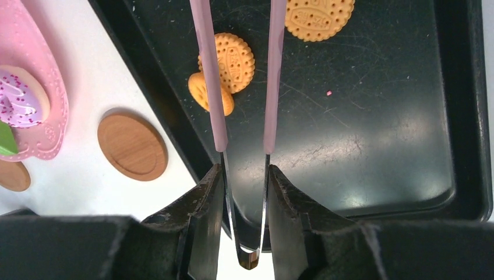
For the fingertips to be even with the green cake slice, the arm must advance 0.113 meters.
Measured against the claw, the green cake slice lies left.
